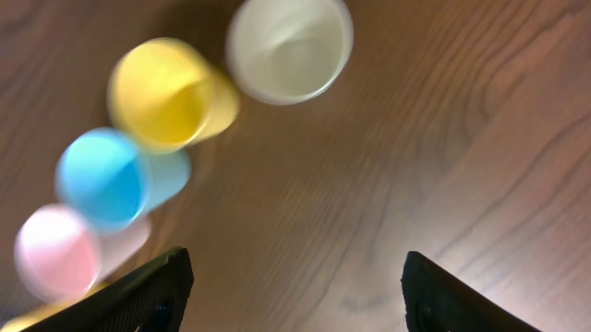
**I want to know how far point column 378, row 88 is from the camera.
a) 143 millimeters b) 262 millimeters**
b

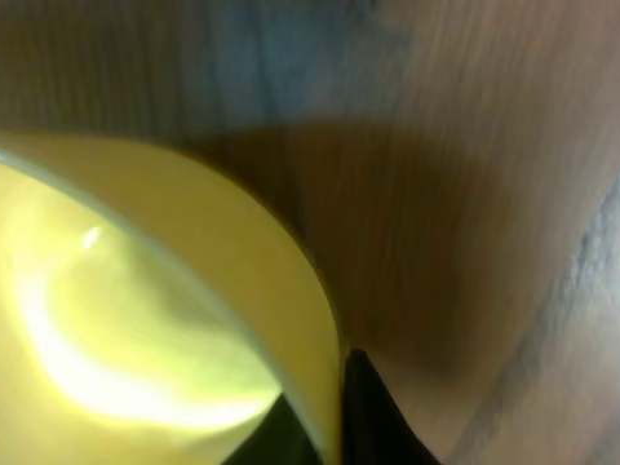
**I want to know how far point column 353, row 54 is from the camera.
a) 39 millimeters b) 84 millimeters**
b

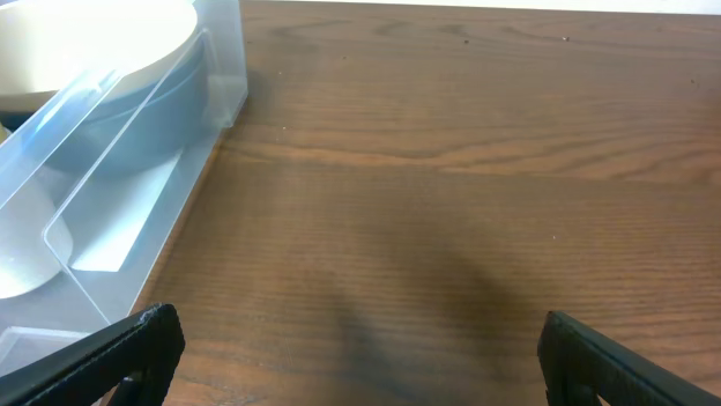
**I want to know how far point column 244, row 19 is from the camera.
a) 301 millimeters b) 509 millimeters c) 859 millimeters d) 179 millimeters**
b

